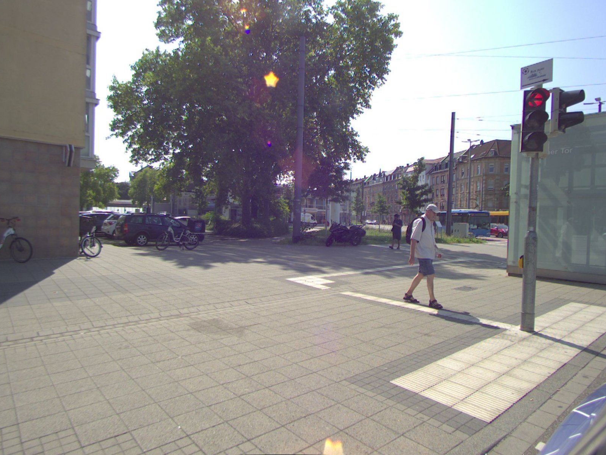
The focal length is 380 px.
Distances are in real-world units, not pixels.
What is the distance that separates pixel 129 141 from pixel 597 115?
28862mm

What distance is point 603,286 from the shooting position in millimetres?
8982

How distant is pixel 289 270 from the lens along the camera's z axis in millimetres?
10297

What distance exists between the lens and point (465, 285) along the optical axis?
898cm

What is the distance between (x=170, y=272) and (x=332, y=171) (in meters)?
14.9

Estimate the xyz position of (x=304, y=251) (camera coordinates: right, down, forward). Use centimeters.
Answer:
(4, 92, 1483)

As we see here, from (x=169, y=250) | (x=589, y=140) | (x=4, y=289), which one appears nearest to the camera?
(x=4, y=289)

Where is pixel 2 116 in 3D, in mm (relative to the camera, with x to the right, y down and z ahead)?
(-8159, -2888, 9748)

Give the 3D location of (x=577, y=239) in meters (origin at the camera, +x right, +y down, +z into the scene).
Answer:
(7.09, 0.28, 10.17)

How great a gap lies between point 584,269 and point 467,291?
413 cm

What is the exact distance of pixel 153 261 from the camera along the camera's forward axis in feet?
35.4

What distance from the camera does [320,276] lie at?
951 centimetres

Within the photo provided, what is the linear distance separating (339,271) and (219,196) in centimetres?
2722

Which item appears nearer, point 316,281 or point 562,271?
point 316,281

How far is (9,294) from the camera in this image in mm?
6335

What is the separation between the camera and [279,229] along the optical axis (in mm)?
32147

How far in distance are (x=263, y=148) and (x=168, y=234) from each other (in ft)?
29.9

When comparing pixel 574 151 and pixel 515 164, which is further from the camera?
pixel 515 164

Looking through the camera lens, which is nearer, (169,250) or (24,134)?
(24,134)

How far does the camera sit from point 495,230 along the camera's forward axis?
148ft

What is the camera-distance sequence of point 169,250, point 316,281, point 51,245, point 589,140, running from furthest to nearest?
point 169,250 > point 51,245 > point 589,140 > point 316,281

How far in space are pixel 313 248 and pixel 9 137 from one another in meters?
11.2

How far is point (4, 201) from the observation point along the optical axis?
9.93 meters
